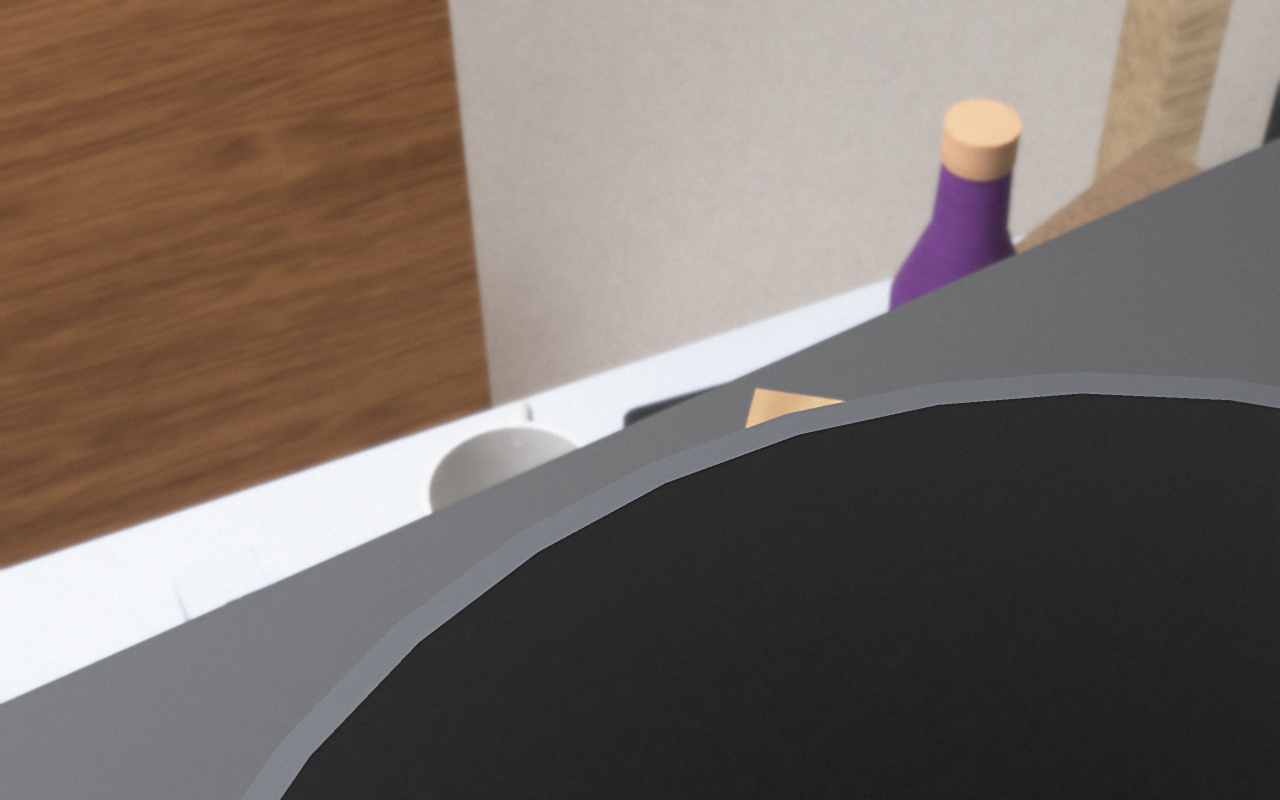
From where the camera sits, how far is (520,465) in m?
0.872

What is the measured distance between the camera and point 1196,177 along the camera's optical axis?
1.181 feet

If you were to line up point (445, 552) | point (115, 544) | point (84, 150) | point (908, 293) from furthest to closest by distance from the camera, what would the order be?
point (84, 150) > point (115, 544) > point (908, 293) > point (445, 552)

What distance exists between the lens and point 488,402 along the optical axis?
5.789 ft

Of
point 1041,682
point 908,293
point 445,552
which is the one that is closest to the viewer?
point 1041,682

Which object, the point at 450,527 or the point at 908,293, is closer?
the point at 450,527

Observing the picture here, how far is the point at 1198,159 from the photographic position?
2398 millimetres

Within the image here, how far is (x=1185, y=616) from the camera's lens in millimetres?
209

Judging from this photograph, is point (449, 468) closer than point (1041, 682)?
No

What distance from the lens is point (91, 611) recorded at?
889mm

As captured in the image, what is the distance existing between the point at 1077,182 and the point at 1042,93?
7.23 inches

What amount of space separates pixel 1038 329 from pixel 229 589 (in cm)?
57.5

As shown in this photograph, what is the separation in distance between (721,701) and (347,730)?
0.056 meters

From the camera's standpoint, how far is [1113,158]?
2028 millimetres

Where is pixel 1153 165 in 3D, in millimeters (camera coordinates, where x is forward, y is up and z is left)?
(953, 116, -255)

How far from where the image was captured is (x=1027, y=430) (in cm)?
19.1

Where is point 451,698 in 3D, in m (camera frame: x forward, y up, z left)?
(0.177, -0.027, 0.017)

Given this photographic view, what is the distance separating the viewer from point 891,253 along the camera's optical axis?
2.286 metres

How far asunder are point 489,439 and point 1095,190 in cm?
32.5

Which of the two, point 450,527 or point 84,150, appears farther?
point 84,150

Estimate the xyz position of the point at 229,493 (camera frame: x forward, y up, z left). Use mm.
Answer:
(1702, -83, 364)

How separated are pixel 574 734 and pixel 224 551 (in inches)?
29.22

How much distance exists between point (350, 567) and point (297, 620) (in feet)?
0.041
